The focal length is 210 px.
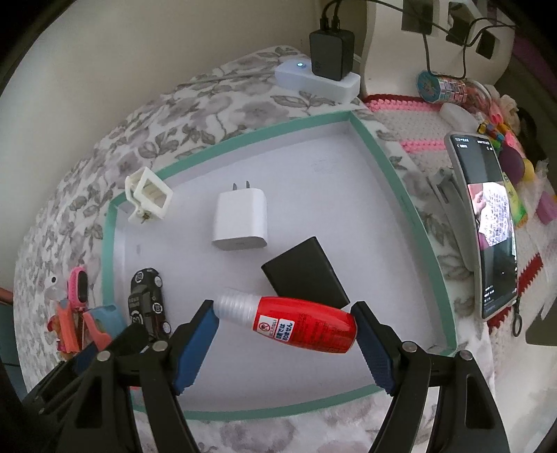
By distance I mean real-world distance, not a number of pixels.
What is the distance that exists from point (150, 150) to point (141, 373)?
0.307 m

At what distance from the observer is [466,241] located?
0.149 metres

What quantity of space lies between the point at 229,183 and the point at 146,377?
7.33 inches

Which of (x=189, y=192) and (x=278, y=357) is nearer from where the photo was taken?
(x=278, y=357)

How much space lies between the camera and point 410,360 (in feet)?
0.201

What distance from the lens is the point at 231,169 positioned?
8.23 inches

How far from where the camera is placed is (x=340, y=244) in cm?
17.0

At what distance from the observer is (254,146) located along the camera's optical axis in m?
0.199

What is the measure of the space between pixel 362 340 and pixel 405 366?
0.100ft

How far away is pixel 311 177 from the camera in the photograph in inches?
7.57

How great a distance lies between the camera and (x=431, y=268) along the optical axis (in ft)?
0.433

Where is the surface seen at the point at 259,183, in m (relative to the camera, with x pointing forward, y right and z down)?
(0.199, -0.022, -0.060)

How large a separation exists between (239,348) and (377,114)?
30.9cm

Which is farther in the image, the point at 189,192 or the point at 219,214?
the point at 189,192

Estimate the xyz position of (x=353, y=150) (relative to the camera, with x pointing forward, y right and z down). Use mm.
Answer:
(195, 73, -98)

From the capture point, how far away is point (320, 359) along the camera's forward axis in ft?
0.478
